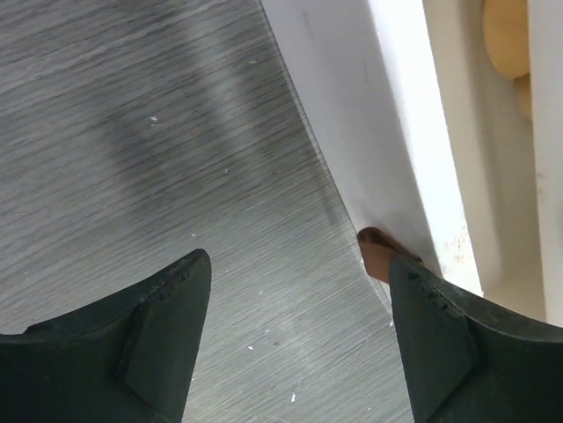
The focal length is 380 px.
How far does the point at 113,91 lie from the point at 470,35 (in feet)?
0.500

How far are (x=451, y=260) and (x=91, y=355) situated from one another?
0.110 metres

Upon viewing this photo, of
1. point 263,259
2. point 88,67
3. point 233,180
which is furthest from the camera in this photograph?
point 263,259

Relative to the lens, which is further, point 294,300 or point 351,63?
point 294,300

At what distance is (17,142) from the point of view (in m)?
0.135

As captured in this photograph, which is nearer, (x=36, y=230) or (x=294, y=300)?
(x=36, y=230)

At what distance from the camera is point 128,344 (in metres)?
0.082

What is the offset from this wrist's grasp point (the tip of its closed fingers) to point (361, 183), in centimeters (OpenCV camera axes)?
(2.5, -3.0, 0.3)

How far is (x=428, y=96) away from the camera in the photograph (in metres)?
0.103

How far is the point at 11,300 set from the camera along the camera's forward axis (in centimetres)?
15.6

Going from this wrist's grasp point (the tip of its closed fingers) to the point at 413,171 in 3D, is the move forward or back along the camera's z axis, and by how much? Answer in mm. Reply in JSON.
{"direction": "back", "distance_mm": 36}

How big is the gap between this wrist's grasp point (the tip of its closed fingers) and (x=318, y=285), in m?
0.064

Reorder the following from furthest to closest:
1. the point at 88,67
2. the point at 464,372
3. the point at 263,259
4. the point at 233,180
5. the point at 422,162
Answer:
the point at 263,259 > the point at 233,180 > the point at 88,67 > the point at 422,162 > the point at 464,372

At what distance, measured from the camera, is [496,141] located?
0.197m

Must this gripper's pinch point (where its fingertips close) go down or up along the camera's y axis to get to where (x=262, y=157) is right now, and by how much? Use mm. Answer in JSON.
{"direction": "up", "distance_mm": 42}

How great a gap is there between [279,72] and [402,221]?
0.078 metres

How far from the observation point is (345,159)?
0.510ft

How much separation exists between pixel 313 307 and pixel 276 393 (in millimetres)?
63

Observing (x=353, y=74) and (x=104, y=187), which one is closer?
(x=353, y=74)

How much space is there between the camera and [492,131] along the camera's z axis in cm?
19.3

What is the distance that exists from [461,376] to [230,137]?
0.120m

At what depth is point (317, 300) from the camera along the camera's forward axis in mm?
213

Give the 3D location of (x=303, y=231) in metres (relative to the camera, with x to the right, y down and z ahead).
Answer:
(0.011, 0.010, 0.191)

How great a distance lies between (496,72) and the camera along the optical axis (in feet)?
0.582

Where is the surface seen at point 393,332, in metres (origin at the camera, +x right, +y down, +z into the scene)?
(0.075, 0.081, 0.248)

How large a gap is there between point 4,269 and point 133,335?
0.099m

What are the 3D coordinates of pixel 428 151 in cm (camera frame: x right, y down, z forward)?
(4.4, -1.8, 11.1)
